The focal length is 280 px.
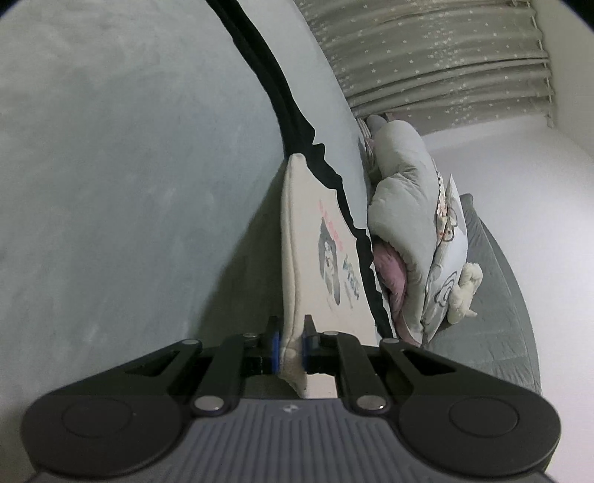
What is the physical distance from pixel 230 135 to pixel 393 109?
8.050 ft

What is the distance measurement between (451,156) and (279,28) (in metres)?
2.287

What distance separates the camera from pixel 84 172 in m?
0.114

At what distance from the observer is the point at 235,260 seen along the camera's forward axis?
0.741ft

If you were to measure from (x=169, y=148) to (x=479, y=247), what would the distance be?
1.635 m

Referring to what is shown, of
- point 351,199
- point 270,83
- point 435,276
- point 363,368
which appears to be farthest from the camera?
point 435,276

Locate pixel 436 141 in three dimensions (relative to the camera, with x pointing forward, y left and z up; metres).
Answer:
(2.306, -1.447, 1.143)

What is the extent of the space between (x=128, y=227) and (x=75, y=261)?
4.1cm

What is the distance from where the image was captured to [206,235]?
200 millimetres

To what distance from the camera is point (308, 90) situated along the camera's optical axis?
1.960ft

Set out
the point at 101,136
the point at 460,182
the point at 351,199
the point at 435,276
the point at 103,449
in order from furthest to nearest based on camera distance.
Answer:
the point at 460,182 → the point at 435,276 → the point at 351,199 → the point at 101,136 → the point at 103,449

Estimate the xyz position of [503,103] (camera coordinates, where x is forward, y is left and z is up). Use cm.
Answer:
(175.5, -207.0, 148.6)

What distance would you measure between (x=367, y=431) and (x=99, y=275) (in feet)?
0.450

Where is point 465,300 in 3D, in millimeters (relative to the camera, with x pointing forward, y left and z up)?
(943, -706, -176)

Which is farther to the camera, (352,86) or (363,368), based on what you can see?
(352,86)

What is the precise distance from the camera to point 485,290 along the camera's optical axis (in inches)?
43.90

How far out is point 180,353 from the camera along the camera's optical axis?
0.082 m

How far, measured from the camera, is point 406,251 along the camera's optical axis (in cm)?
77.8

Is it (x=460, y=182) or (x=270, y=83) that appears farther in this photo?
(x=460, y=182)

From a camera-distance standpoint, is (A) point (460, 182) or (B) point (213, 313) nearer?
(B) point (213, 313)

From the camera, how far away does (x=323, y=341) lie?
0.107 meters

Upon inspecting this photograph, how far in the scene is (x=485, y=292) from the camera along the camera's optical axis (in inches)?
43.50
